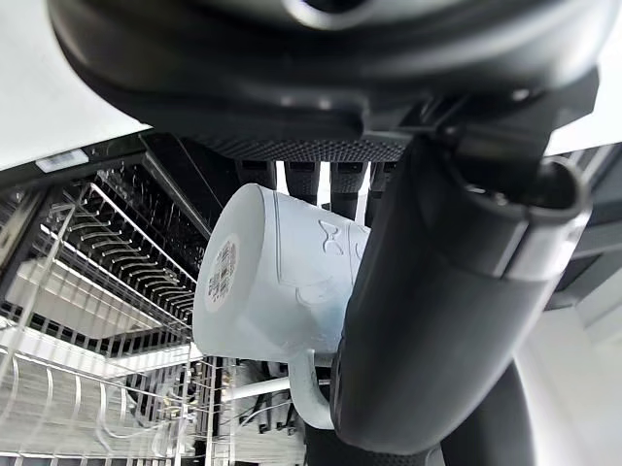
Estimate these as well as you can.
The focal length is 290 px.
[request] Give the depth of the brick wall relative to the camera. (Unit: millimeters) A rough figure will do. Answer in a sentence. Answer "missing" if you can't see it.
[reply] missing
[request] The cup — depth in millimeters? A rough figure will do. Answer in a sentence. Answer "missing" if you can't see it.
[reply] The cup appears at a camera distance of 91 millimetres.
